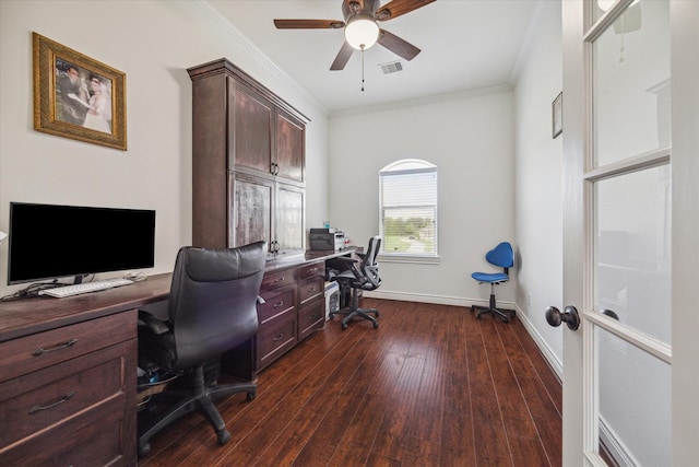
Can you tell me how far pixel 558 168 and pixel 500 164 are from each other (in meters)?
1.69

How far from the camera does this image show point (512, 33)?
2.76 meters

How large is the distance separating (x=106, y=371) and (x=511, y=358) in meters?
2.84

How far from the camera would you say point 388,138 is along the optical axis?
432 centimetres

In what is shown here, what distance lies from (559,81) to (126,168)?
3.26 meters

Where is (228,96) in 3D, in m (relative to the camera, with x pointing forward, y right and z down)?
(2.17, -0.95, -1.07)

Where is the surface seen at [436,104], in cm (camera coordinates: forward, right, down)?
(404, 127, -189)

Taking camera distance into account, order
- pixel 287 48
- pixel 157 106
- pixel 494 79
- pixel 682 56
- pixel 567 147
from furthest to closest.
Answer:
pixel 494 79 > pixel 287 48 > pixel 157 106 > pixel 567 147 > pixel 682 56

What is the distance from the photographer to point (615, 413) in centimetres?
79

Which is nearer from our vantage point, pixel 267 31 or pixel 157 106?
pixel 157 106

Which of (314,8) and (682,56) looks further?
(314,8)

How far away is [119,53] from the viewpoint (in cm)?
186

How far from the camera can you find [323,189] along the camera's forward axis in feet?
14.9

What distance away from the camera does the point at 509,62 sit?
3248mm

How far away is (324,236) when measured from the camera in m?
3.79

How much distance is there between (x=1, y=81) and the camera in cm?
137

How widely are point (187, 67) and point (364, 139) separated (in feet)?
8.86

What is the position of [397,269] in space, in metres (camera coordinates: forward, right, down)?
(4.32, 0.74, 0.56)

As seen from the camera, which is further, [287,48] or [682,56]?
[287,48]

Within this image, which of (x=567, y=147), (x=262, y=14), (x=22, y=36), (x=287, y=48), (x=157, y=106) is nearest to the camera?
(x=567, y=147)

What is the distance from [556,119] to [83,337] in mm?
3213

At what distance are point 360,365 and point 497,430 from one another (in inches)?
41.6

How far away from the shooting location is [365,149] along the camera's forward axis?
4469mm
